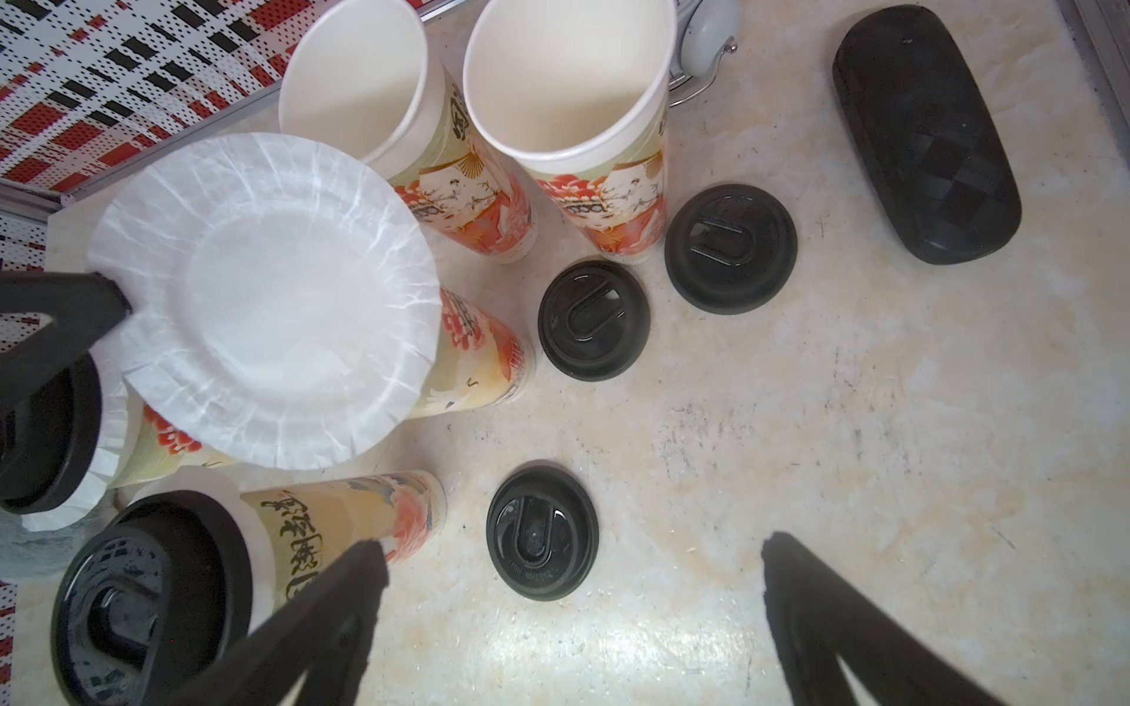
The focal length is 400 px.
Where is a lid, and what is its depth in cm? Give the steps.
Location: (731, 233)
Opposite edges: (731, 184), (731, 313)
Apparent span = 313 - 184 = 129 px
Actual span ~ 8.7 cm
Distance = focal length * actual span / apparent span = 400 * 8.7 / 129 = 27.0 cm
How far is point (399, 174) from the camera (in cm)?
19.7
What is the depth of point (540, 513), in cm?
29.3
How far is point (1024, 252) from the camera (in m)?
0.244
